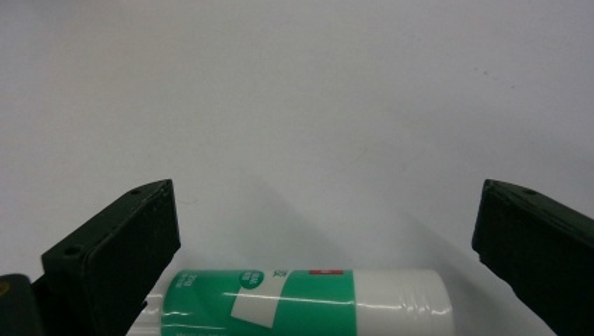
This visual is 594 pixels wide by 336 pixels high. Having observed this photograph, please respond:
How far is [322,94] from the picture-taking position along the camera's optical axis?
6.42 inches

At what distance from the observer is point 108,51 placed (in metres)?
0.207

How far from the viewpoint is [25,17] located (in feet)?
0.800

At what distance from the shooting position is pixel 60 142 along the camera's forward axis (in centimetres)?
16.6

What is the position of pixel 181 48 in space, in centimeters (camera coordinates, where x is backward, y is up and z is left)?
(-19.9, 7.9, 7.5)

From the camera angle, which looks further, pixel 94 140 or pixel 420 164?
pixel 94 140

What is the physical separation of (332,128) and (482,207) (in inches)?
3.16

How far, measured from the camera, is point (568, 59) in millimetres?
158

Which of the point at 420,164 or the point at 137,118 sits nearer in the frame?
the point at 420,164

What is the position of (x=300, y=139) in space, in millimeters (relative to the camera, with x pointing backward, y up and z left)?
(-149, 14, -2)

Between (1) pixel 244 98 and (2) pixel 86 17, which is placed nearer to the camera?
(1) pixel 244 98

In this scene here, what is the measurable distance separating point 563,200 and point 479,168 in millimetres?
32

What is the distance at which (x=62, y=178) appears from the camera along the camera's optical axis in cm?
15.2

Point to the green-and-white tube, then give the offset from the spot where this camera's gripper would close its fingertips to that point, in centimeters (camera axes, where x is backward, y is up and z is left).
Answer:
[301, 303], offset (2.8, -2.9, 0.7)

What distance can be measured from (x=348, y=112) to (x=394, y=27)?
7.5 centimetres

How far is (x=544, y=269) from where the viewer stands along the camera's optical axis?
6.8cm

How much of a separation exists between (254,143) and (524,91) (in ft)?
0.449

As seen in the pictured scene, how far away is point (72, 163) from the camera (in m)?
0.157
